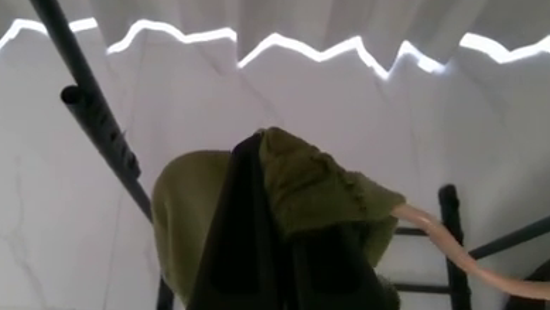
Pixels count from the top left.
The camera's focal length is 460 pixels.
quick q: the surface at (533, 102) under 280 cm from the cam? Yes
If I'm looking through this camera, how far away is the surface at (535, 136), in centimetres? Its depth is about 135.8 cm.
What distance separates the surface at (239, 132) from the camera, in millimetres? The depth is 1279 mm.
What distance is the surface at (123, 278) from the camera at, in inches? About 43.8 in from the camera.
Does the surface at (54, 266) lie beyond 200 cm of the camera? No
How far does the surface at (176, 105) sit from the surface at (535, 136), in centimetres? I'd say 102.8 cm.
